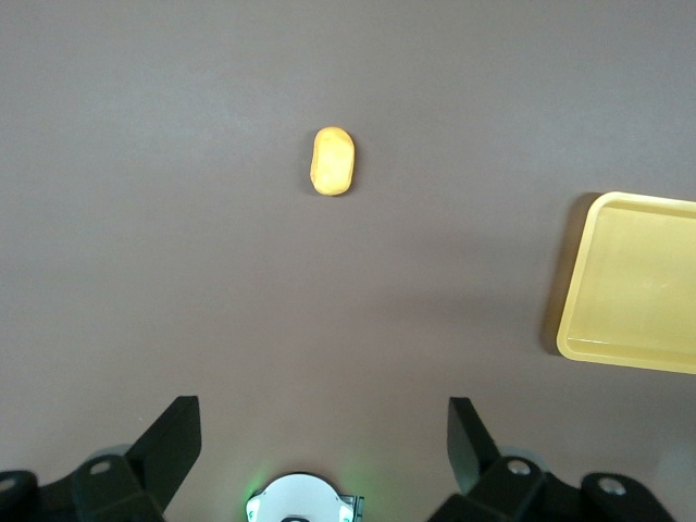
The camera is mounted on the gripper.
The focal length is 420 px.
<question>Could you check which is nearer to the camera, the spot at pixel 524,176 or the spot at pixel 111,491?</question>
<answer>spot at pixel 111,491</answer>
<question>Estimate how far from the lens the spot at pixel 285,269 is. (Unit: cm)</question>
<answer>65.0</answer>
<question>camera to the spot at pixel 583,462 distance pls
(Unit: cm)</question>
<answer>71.2</answer>
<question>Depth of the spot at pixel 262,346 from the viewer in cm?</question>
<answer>67.8</answer>
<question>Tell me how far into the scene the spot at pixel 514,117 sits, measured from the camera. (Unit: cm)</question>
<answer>59.8</answer>
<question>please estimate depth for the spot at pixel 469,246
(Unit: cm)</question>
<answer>63.9</answer>
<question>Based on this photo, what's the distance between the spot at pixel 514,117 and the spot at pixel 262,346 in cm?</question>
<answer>51.4</answer>
